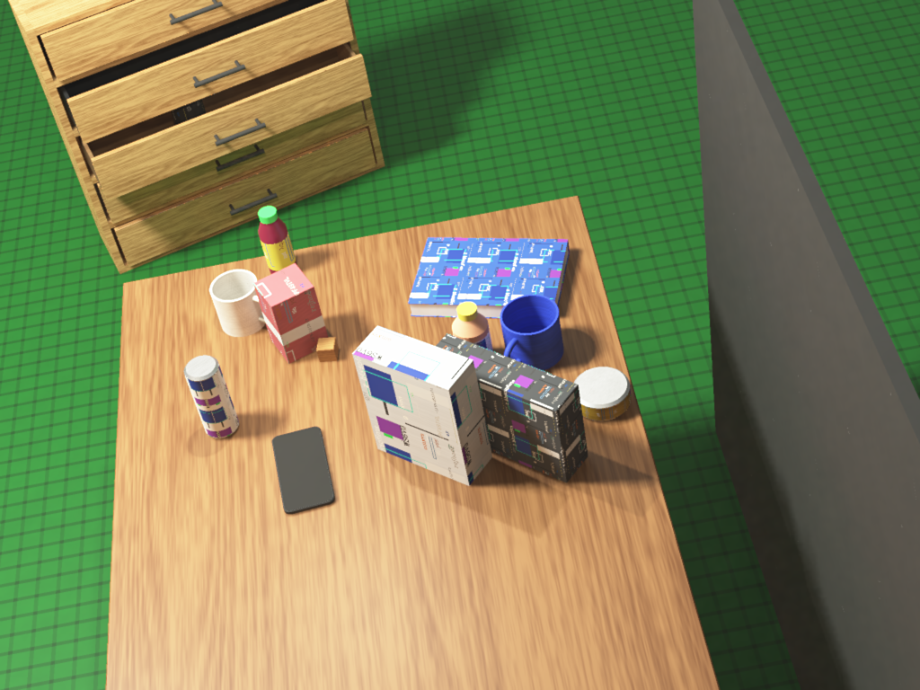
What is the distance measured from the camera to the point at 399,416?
7.616 feet

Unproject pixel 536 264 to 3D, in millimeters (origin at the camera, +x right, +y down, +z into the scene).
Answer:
(124, -130, 2621)

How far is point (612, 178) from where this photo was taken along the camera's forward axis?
152.05 inches

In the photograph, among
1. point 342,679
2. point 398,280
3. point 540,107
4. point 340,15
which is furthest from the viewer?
point 540,107

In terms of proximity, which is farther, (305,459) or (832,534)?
(305,459)

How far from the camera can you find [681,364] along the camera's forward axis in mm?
3389

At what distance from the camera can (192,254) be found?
3.886 metres

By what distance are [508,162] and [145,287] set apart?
4.615ft

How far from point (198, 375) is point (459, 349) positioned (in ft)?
1.289

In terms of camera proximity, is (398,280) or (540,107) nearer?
(398,280)

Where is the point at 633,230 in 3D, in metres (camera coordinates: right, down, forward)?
(0.398, -0.262, 3.716)

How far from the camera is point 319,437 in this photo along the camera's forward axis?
8.017ft

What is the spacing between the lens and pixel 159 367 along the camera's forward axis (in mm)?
2618

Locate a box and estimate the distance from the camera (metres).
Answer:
(527, 411), 2.255 metres

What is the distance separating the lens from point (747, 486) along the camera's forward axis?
2953 mm

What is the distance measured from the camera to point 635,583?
85.61 inches

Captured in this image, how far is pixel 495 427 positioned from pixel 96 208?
1.714 meters

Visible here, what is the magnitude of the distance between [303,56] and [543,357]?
1443 mm
